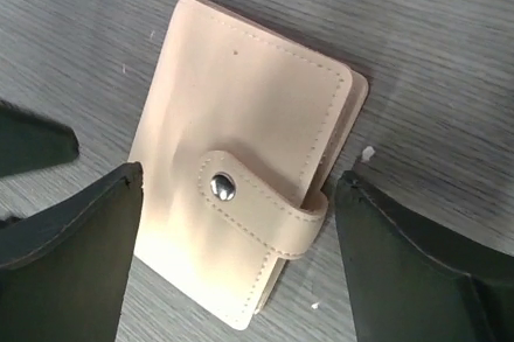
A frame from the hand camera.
Query: Tell me the distance between the camera and the card holder. Answer in mm.
Result: approx. 150 mm
Query: What width must the gripper clear to close on the card holder (mm)?
Result: approx. 77 mm
